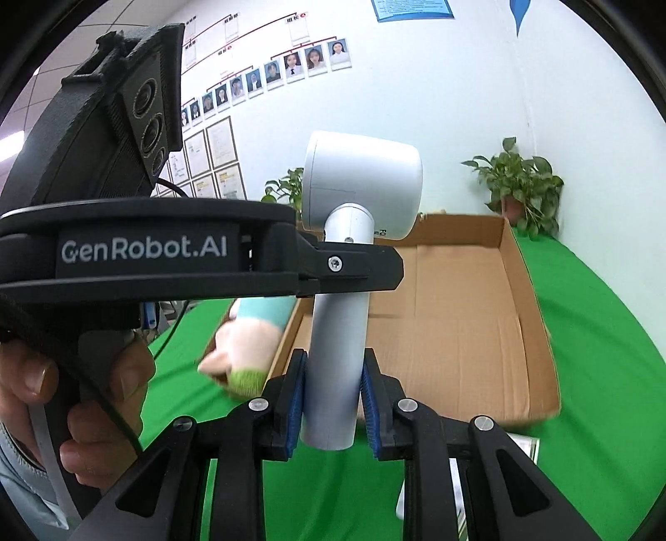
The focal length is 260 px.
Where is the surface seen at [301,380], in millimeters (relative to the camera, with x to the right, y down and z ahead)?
(-12, 37, 100)

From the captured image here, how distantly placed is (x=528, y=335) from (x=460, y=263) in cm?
18.2

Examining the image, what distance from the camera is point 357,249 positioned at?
9.2 cm

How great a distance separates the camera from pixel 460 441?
0.064 m

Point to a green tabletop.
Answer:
(604,333)

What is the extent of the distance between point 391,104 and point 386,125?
4.40 inches

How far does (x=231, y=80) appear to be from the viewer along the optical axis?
107.3 centimetres

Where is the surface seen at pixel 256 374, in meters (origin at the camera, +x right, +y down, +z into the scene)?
(-0.089, 0.101, 0.282)

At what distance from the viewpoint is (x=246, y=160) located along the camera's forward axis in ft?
4.326

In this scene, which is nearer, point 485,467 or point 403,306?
point 485,467

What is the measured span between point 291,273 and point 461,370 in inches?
11.95

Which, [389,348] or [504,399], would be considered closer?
[504,399]

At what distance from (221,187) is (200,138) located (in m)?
0.405

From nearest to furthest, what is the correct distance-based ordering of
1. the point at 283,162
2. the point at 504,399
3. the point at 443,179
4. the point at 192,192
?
1. the point at 504,399
2. the point at 443,179
3. the point at 283,162
4. the point at 192,192

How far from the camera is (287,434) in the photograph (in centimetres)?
6.9

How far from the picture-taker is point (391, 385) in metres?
0.095

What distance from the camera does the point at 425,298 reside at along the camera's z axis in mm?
382

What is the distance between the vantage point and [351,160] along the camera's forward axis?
0.104 m
